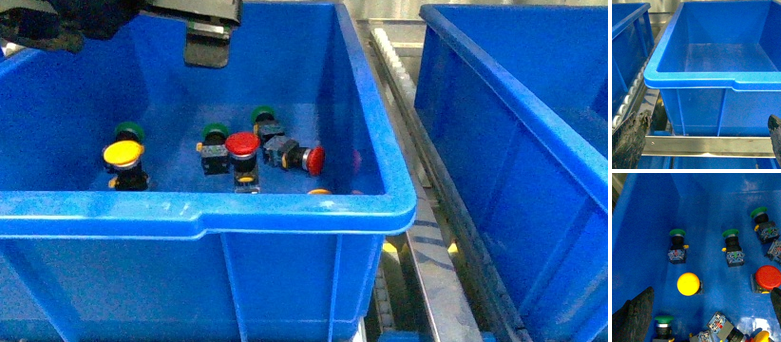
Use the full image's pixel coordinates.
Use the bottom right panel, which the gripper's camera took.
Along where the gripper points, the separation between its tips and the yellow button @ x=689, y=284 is 101mm.
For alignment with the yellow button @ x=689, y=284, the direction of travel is left.
